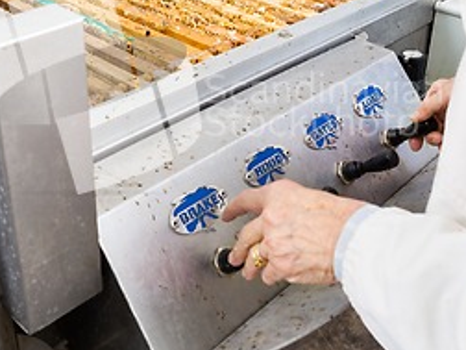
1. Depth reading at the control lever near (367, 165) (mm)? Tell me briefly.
Somewhere near 1193 millimetres.
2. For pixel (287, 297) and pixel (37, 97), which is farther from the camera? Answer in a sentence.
It would be pixel (287, 297).
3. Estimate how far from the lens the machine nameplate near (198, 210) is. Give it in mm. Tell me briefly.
1057 millimetres or so.
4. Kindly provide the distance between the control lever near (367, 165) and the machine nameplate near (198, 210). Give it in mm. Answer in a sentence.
That's roughly 272 millimetres.
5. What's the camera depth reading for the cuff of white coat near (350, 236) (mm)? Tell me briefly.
Approximately 924 millimetres.
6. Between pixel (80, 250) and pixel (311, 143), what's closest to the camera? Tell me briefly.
Looks like pixel (80, 250).
